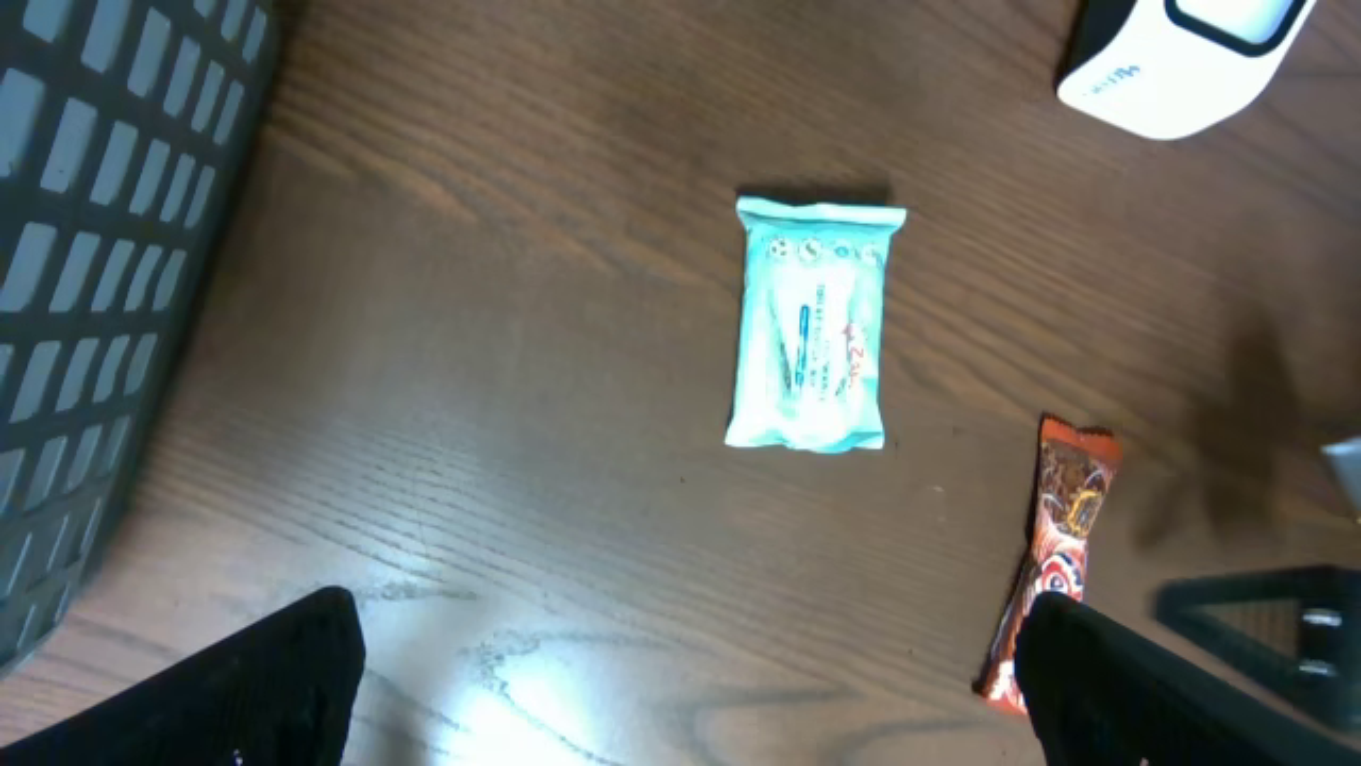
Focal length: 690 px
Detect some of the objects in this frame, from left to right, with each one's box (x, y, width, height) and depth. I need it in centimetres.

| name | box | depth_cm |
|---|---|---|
| gray plastic basket | [0, 0, 279, 672] | 21.6 |
| light blue packet | [725, 196, 183, 257] | 35.7 |
| red candy wrapper | [980, 417, 141, 298] | 42.2 |
| white plastic device | [1059, 0, 255, 140] | 35.8 |

